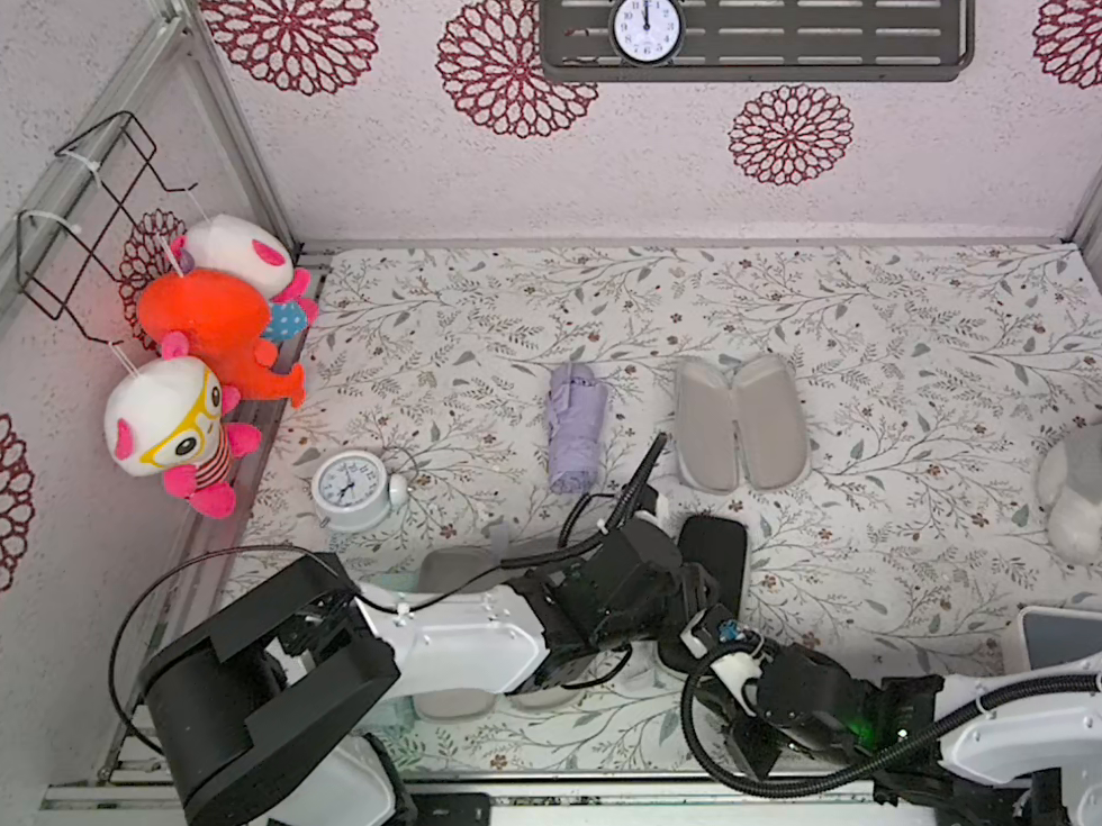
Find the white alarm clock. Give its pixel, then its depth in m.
(352, 489), 0.946 m
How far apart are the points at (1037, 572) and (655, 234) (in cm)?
68.8
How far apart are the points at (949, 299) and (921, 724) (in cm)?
69.0
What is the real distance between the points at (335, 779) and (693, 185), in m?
0.875
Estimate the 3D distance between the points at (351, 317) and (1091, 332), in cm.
101.7
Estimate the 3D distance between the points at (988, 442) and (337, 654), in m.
0.823
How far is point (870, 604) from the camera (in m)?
0.902
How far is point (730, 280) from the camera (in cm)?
120.2
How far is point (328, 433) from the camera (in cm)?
103.8
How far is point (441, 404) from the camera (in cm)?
106.5
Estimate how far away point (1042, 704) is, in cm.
53.5
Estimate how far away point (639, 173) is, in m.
1.198
